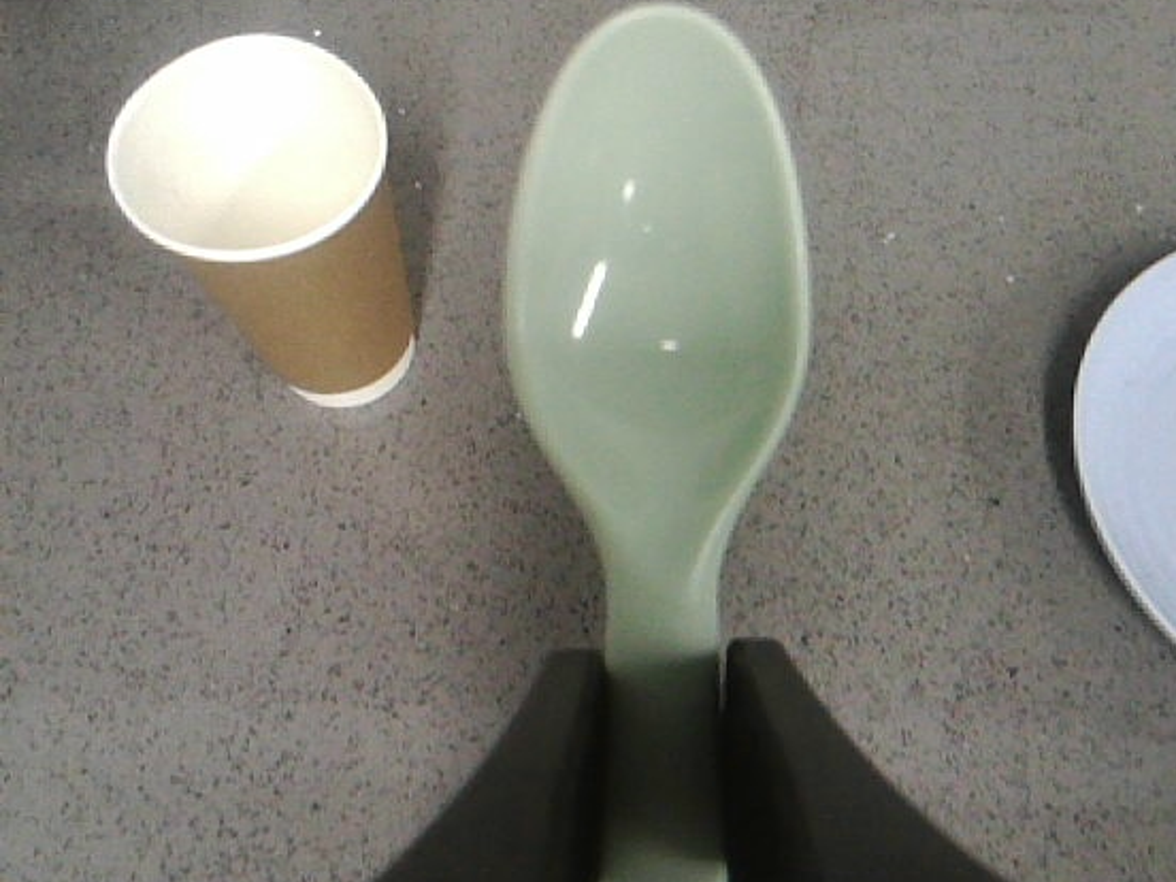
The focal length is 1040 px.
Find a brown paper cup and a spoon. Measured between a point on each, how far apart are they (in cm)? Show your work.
Brown paper cup: pixel (248, 150), depth ≈ 38.7 cm
Spoon: pixel (655, 252), depth ≈ 13.2 cm
Gap across the image ≈ 17.4 cm
Depth gap = 38.7 - 13.2 = 25.5 cm
Distance = sqrt(gap across the image^2 + depth gap^2) = sqrt(17.4^2 + 25.5^2) = 30.9 cm
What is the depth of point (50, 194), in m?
0.489
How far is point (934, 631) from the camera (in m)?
0.413
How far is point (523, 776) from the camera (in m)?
0.087
